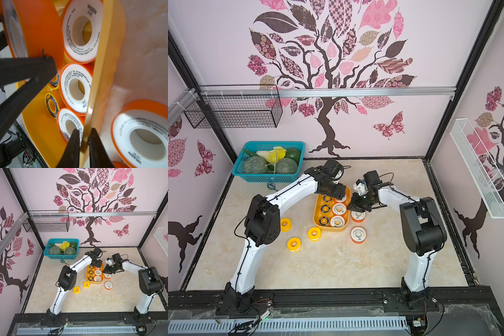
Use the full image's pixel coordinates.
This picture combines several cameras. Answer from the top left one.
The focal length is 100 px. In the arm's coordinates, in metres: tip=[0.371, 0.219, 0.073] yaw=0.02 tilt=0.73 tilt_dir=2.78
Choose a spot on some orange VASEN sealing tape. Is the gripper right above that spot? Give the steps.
Orange VASEN sealing tape: pixel (42, 25)
Going straight down, the gripper lands at: (111, 110)
Gap right in the image ≈ -0.017 m
Gap up in the image ≈ 0.090 m
Image right, in the arm's axes = (cos(yaw), sin(yaw)) = (cos(0.02), sin(0.02)) = (1.000, 0.020)
Image up, in the arm's axes = (-sin(yaw), cos(yaw)) = (-0.020, 1.000)
Move = gap right * image right + gap up * image up = -0.017 * (1.000, 0.020) + 0.090 * (-0.020, 1.000) = (-0.019, 0.090) m
Target = tip + move = (0.371, 0.219) + (-0.019, 0.090) = (0.352, 0.309) m
Length of the move = sqrt((-0.019)^2 + 0.090^2) = 0.092 m
Lined up (within 0.02 m)? 0.092 >= 0.02, so no
